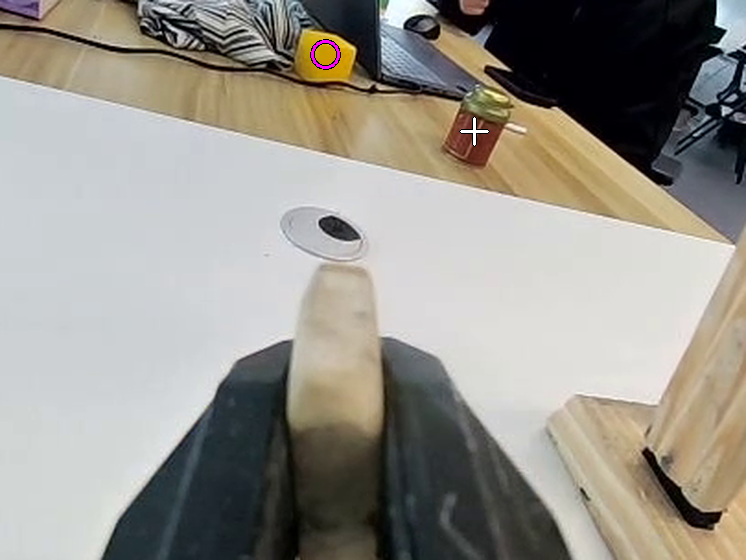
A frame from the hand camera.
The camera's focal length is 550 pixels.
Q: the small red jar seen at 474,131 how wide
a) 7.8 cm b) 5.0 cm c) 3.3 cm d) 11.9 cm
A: b
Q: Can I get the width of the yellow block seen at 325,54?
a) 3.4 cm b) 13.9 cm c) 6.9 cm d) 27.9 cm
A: c
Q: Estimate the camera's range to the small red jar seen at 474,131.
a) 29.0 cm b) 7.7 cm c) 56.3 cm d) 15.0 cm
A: c
